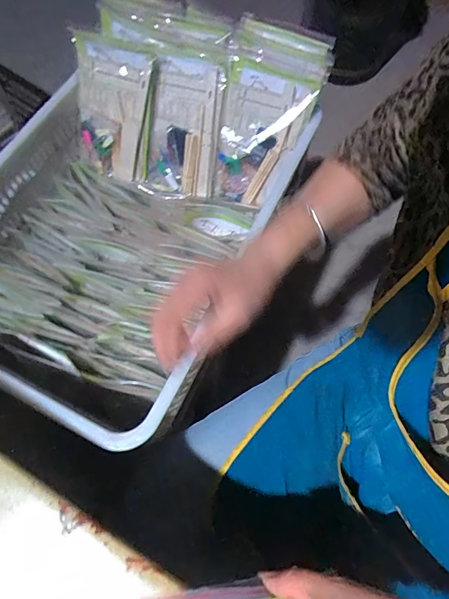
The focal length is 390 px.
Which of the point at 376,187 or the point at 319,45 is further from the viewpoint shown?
the point at 319,45

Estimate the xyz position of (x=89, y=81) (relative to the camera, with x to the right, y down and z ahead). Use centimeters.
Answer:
(-22.5, -36.3, 64.6)

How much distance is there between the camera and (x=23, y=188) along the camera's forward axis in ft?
2.160

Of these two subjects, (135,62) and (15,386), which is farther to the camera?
(135,62)

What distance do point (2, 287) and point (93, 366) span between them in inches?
8.04

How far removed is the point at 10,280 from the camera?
0.627 metres

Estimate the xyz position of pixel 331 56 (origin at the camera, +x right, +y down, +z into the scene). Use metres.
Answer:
(0.157, -0.357, 0.572)

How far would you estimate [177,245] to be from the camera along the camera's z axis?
2.148ft

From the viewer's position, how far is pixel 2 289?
61.7 cm

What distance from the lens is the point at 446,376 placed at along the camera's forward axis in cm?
25.5

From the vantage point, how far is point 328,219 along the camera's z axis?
412mm

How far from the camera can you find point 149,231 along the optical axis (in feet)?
2.189

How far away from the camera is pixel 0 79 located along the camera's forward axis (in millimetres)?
1389

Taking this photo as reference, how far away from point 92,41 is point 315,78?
349 mm

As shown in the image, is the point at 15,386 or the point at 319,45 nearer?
the point at 15,386

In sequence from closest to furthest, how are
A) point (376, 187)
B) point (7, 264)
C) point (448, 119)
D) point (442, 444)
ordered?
point (448, 119)
point (442, 444)
point (376, 187)
point (7, 264)

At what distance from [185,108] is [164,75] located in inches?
2.49

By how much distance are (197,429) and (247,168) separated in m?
0.431

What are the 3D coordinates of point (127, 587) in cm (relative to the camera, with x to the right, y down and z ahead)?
(-7.4, 21.9, 29.6)

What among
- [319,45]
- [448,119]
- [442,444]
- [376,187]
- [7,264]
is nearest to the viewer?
[448,119]

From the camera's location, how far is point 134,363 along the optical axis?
1.882 ft

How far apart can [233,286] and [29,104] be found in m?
1.634

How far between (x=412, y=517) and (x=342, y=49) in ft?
1.976
